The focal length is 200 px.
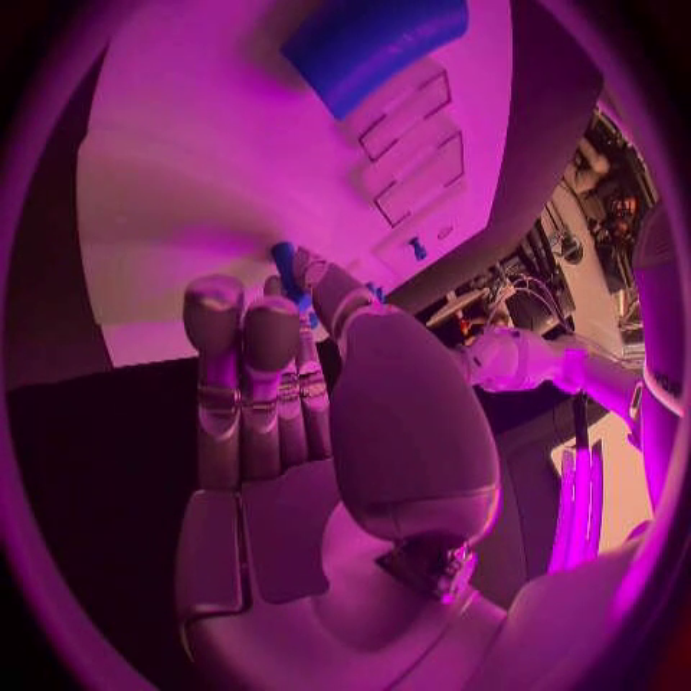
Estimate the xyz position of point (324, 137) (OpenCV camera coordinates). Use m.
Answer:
(-0.008, -0.085, 0.078)

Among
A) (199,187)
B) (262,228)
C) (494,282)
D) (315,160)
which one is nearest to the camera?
(199,187)

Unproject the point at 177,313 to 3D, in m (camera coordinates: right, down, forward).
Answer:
(-0.137, -0.021, 0.128)

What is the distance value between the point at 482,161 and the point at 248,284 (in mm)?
230

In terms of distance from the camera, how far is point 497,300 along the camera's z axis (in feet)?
3.912

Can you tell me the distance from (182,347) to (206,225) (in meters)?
0.148

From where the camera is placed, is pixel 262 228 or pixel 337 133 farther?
pixel 262 228

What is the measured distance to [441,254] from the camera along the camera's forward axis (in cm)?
27.6

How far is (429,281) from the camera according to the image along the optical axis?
0.409 meters

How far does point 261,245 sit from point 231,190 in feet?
0.146

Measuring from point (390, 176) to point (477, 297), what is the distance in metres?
1.704

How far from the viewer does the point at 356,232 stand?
0.515 ft

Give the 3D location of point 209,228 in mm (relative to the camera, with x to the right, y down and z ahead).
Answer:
(-76, -54, 89)

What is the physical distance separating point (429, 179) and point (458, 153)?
2.5cm

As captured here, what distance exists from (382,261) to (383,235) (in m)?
0.044

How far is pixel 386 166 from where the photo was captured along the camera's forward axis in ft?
0.307

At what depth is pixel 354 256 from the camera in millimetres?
189

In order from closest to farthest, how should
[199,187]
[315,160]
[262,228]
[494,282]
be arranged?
[199,187] < [315,160] < [262,228] < [494,282]

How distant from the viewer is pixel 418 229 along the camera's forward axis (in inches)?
7.27

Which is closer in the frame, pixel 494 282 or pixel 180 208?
pixel 180 208

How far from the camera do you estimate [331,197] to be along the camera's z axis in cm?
11.5

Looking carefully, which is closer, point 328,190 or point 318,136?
point 318,136

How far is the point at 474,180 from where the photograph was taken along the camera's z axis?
14.0cm
